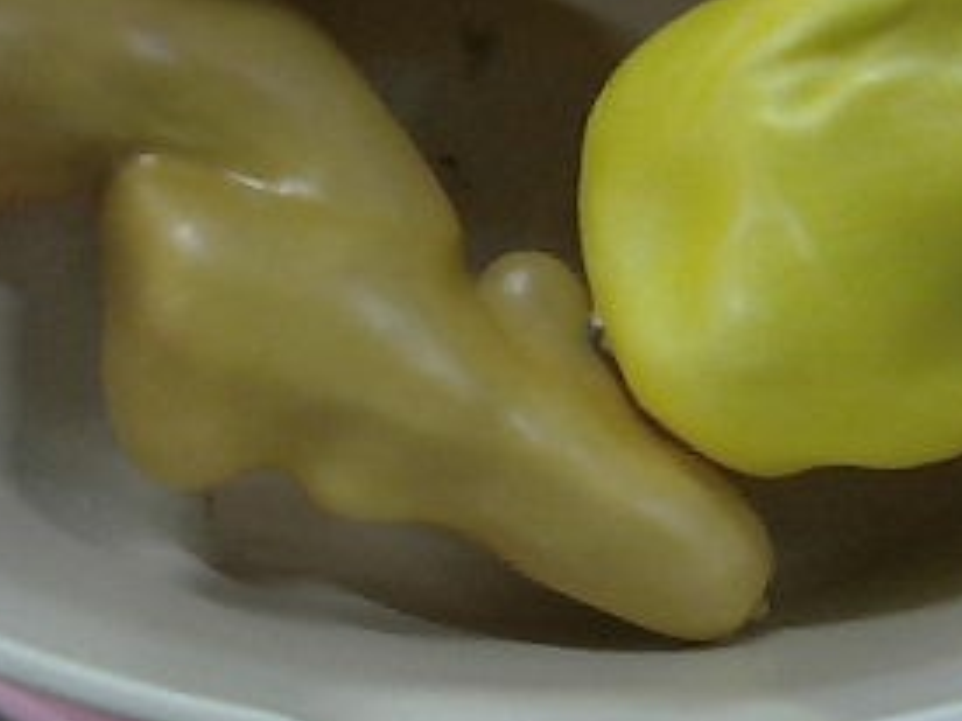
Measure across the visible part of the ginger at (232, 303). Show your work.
Actual size: about 4.7 cm
Opposite edges: (124, 446), (381, 106)
Size in pixels = sqrt((381 - 124)^2 + (446 - 106)^2) = 426 px
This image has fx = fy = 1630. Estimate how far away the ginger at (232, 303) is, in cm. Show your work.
Depth = focal length * actual size / size in pixels = 1630 * 4.7 / 426 = 18.0 cm
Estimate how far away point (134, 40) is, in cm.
17.4
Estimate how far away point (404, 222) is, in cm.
17.8
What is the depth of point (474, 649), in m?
0.173
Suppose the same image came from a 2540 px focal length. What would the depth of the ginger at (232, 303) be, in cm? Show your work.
Depth = focal length * actual size / size in pixels = 2540 * 4.7 / 426 = 28.0 cm
